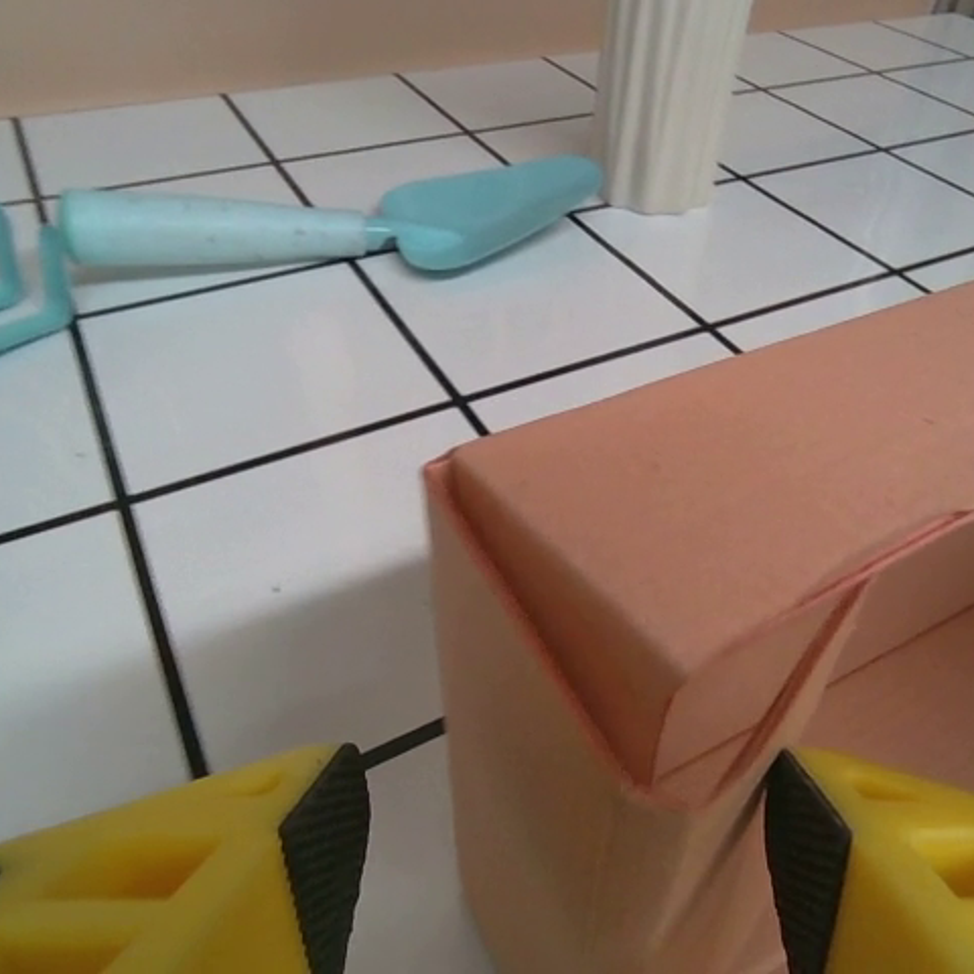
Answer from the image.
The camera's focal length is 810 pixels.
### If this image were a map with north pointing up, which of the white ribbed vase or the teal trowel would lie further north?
the white ribbed vase

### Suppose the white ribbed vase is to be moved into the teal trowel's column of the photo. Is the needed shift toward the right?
no

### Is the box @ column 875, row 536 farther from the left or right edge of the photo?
left

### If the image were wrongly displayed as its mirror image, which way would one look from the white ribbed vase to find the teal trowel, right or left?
right

